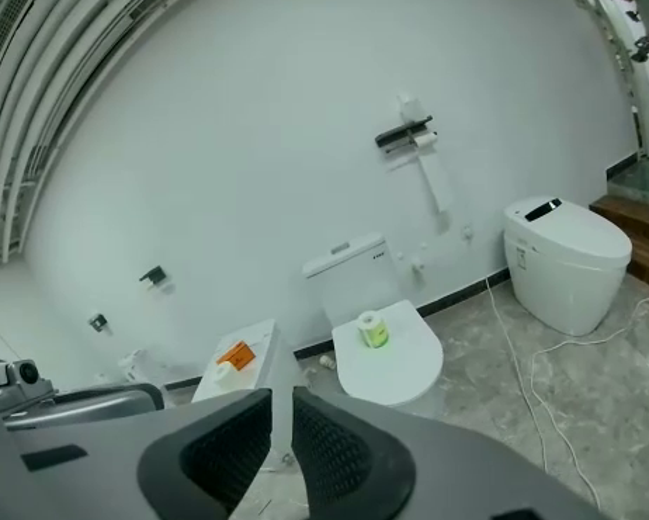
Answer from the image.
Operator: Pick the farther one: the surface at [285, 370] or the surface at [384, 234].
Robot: The surface at [384, 234].
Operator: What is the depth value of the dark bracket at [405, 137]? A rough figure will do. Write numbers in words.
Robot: One hundred six centimetres.
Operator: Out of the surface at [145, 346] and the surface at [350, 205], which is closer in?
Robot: The surface at [350, 205].
